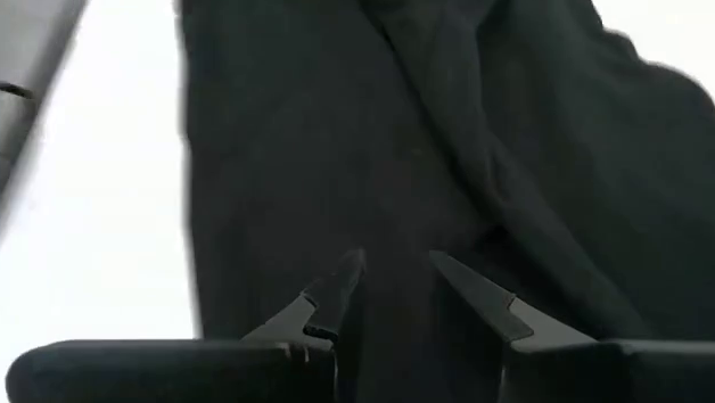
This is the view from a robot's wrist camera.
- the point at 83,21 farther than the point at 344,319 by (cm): 21.1
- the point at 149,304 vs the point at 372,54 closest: point at 149,304
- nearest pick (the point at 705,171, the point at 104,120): point at 705,171
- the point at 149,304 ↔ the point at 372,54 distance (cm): 18.0
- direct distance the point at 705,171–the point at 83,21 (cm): 40.7
